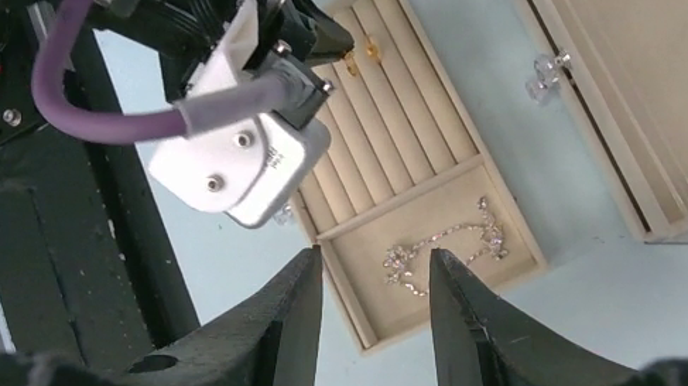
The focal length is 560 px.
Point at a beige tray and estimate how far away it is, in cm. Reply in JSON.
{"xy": [444, 185], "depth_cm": 37.6}
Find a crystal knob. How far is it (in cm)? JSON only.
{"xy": [550, 68], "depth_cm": 31.8}
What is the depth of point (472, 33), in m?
0.385
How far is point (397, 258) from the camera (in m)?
0.377
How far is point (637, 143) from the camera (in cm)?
29.8
